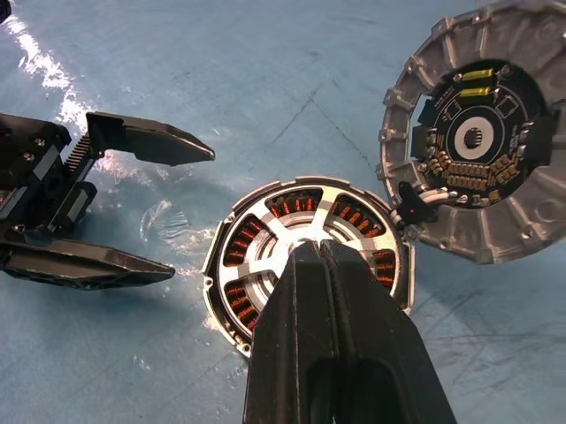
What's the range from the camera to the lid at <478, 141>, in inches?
Close to 5.1 inches.
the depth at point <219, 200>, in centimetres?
Approximately 22.0 centimetres.
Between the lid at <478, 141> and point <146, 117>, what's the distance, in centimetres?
Somewhere around 23.5 centimetres.
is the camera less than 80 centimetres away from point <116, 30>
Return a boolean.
true
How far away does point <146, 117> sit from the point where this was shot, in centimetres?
Looks like 27.4 centimetres.
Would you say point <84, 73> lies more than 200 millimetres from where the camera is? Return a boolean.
true
